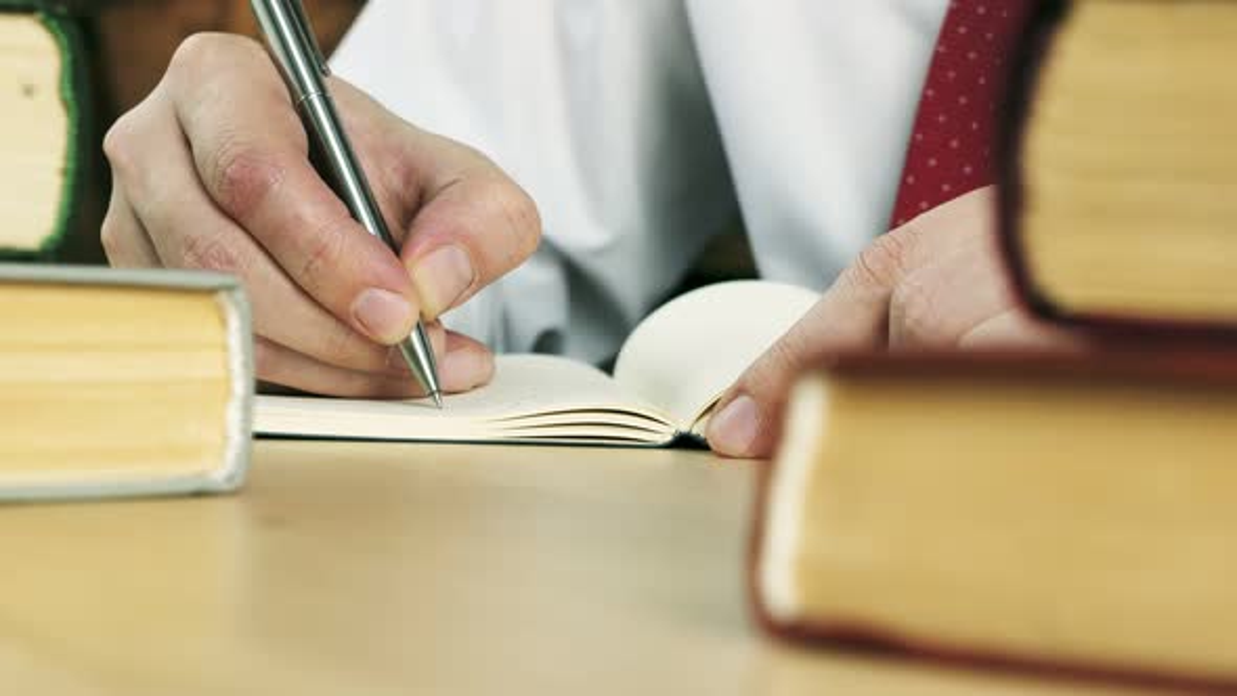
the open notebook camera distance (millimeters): 497
